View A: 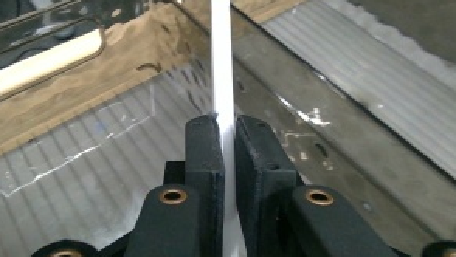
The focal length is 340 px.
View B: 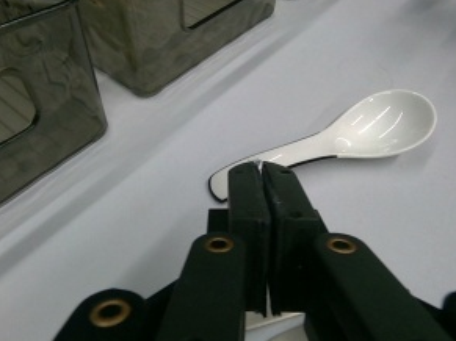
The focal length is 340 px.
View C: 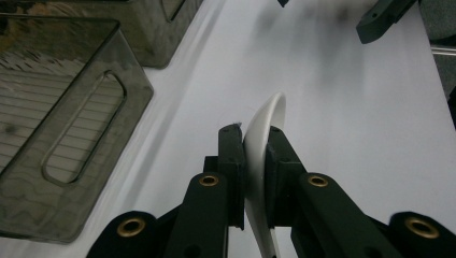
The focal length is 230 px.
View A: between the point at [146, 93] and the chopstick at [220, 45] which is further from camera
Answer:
the point at [146, 93]
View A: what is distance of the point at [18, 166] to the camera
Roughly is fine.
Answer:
8 inches
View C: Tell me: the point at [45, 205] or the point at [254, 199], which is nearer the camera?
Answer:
the point at [254, 199]
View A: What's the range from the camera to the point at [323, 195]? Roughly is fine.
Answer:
3 inches
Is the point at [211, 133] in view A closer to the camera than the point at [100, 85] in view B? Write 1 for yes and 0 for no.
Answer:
1
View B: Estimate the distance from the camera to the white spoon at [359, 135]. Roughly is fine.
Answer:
8 inches
